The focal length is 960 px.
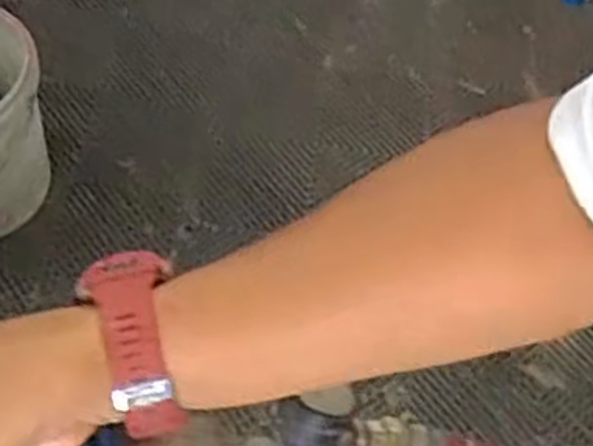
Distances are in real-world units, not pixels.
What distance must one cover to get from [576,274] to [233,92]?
1.431 m

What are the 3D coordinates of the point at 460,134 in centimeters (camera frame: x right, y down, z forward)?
(6.7, -3.6, 39.6)

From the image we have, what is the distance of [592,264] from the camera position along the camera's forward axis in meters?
0.394

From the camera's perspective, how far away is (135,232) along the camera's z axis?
5.528 ft

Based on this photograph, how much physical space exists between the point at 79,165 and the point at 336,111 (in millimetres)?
485

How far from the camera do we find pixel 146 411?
396mm

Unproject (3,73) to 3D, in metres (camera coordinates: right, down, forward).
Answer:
(-0.490, -0.249, 1.599)

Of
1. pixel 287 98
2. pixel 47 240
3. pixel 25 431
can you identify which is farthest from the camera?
pixel 287 98

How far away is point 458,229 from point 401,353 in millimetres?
58

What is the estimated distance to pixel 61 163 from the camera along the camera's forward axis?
1.681 metres

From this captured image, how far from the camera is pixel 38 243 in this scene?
5.333 ft

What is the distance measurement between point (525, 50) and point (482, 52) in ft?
0.304

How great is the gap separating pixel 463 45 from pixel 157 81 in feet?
2.057

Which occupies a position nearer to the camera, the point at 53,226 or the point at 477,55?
the point at 53,226

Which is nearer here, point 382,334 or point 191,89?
point 382,334

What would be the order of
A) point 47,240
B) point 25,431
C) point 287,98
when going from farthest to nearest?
point 287,98, point 47,240, point 25,431

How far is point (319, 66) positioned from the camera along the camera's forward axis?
184.0 cm

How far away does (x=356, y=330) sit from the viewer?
1.296 ft

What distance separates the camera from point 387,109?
182.5cm

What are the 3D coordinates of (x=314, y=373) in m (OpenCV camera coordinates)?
(0.007, 0.063, 0.407)

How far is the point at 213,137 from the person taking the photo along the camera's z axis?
1.756 m

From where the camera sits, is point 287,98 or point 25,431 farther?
point 287,98

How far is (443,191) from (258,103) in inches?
55.82
